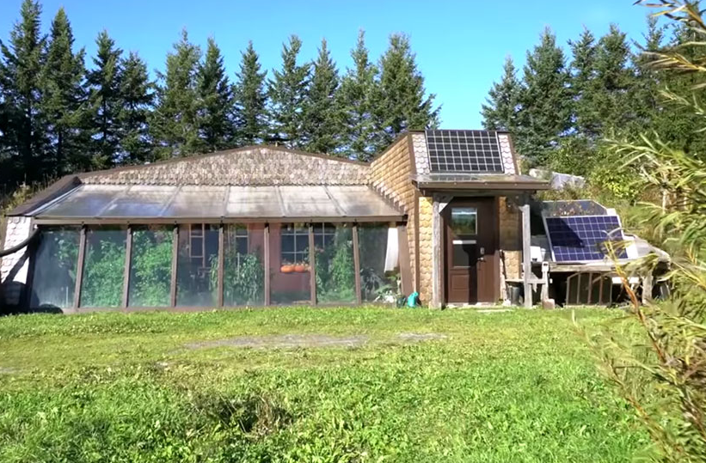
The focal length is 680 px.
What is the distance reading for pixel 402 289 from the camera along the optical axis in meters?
14.3

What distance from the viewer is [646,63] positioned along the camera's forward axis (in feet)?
7.18

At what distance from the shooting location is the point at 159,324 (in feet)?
37.4

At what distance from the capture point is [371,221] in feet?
47.8

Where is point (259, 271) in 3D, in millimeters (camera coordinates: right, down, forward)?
(-1938, 821, 14122)

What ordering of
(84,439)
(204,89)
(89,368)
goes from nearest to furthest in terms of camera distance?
(84,439), (89,368), (204,89)

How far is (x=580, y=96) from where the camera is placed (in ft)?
118

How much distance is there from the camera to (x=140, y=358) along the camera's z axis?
8001 millimetres

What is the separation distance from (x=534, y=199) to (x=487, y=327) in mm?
6011

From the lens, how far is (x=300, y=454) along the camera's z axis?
414 cm

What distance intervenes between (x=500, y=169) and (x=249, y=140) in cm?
2230

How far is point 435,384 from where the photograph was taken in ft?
19.3

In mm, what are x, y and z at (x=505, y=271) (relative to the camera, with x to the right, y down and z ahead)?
(3302, 876, 14588)

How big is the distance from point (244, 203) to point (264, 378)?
9442 millimetres

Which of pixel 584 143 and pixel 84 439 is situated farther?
pixel 584 143

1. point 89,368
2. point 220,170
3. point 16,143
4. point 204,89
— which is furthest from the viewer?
point 204,89

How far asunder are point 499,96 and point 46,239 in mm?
29574

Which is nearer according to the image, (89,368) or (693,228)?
(693,228)

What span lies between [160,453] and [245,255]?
10.3 metres

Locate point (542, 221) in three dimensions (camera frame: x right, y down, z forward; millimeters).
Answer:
(4241, -232, 15065)

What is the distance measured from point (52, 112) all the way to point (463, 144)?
2168 cm

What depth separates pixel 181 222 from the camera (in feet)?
46.1

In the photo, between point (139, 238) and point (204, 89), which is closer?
point (139, 238)
